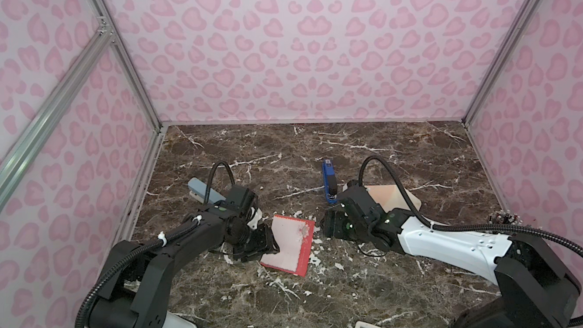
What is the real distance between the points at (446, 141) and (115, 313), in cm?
110.3
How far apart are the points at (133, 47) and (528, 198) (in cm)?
128.9
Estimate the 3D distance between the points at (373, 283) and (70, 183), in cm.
82.3
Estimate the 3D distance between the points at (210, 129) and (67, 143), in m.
0.478
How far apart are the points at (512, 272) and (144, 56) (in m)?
1.098
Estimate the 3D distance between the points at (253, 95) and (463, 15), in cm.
70.9
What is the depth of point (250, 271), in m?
0.879
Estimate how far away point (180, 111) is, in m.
1.233
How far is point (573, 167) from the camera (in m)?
0.815
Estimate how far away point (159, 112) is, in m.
1.242
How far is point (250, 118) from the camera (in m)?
1.259
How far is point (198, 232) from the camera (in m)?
0.570
